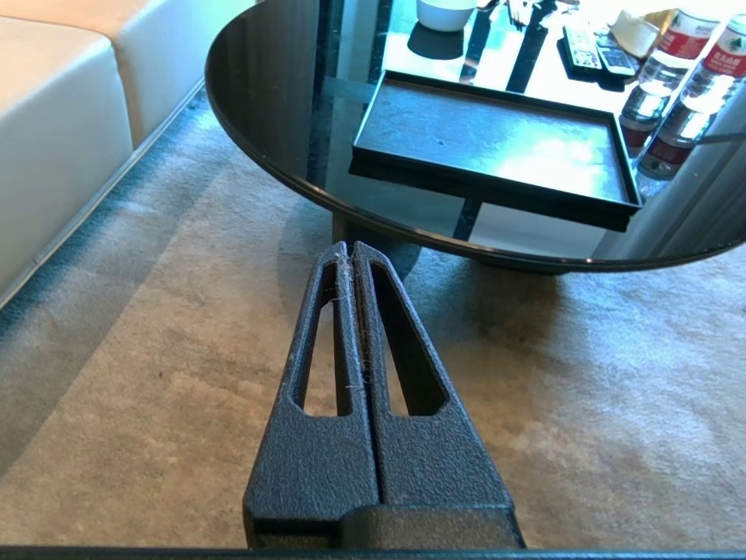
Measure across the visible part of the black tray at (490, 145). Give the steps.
True span ≈ 36.3 cm
Opposite edges: (363, 118), (631, 175)
Span in pixels = sqrt((631 - 363)^2 + (175 - 118)^2) = 274 px
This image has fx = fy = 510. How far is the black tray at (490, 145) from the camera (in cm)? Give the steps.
Depth = focal length * true span / span in pixels = 510 * 36.3 / 274 = 67.6 cm
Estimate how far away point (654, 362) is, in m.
1.01
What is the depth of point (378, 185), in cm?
63.2
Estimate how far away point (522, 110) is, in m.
0.77
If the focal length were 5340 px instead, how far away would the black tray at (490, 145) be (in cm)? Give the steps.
Depth = focal length * true span / span in pixels = 5340 * 36.3 / 274 = 707.5 cm
